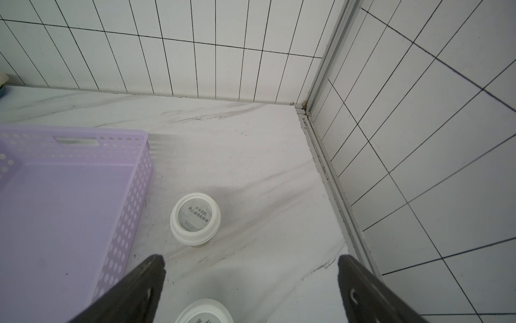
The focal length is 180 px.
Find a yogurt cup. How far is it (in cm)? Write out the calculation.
Position in the image: (196, 211)
Edge pixels: (174, 205), (215, 233)
Size in the image = sqrt((215 - 174)**2 + (233 - 205)**2) = 50 px
Actual size ~ 7.0 cm
Depth = focal length * actual size / size in the image = 180 * 7.0 / 50 = 25.2 cm
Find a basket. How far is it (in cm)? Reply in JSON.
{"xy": [76, 174], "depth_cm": 34.9}
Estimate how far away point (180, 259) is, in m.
0.29
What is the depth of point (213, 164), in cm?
41.2
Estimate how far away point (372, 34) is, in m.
0.40
